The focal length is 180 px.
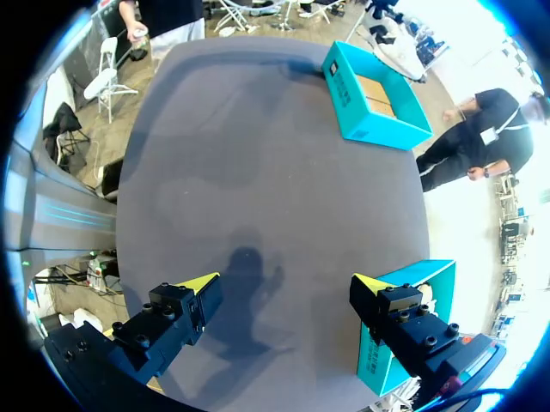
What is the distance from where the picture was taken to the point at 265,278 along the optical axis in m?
0.382

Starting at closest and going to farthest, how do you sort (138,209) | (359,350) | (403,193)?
(138,209), (359,350), (403,193)

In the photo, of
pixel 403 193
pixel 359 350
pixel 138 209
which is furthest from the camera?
pixel 403 193

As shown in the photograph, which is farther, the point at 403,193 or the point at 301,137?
the point at 403,193

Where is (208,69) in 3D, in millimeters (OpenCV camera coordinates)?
(-272, -491, 436)

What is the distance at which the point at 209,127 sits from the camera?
40.8cm

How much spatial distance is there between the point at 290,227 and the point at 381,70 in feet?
2.451

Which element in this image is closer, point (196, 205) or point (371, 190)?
point (196, 205)

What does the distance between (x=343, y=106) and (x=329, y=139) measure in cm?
11.8

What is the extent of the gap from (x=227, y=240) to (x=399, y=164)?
58.1 cm

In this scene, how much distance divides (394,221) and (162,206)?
630mm

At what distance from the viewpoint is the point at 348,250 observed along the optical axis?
0.433 metres

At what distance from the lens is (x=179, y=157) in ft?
1.246

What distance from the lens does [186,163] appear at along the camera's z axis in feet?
1.254

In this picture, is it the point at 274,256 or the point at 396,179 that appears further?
the point at 396,179

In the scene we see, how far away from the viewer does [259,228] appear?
1.303 ft

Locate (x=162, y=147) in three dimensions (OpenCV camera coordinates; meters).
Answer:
(-0.327, -0.168, 0.373)

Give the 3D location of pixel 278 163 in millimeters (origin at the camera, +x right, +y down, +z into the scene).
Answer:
(-22, -115, 429)

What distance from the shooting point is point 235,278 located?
14.51 inches

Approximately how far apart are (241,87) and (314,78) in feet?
0.844

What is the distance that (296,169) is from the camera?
0.437 metres

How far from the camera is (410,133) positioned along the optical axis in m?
0.421

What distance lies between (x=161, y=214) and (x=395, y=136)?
67.9 cm
